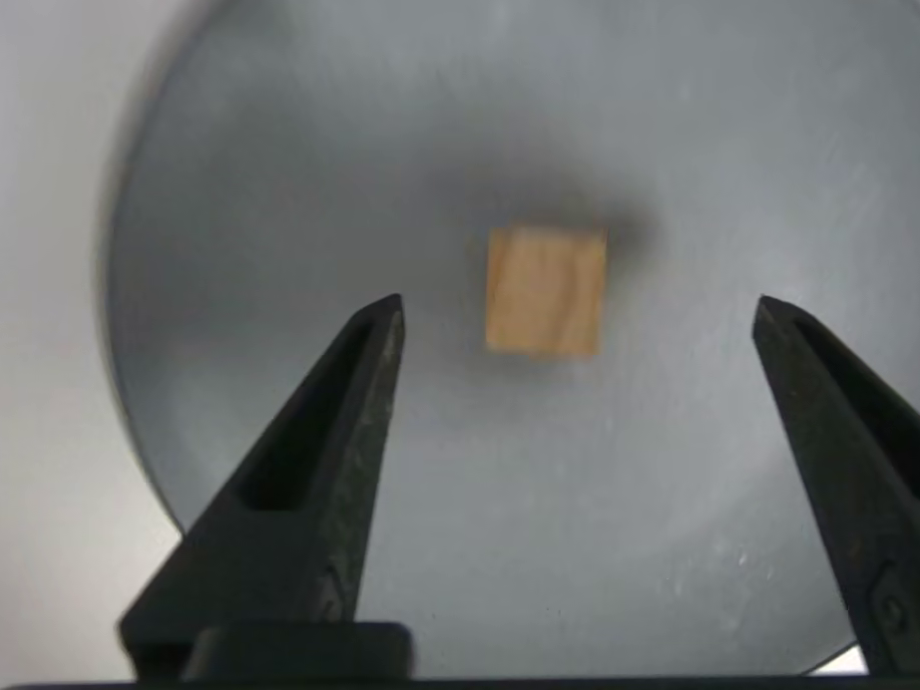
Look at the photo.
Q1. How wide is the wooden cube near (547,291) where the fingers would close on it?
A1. 0.029 m.

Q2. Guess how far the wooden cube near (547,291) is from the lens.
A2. 0.159 m.

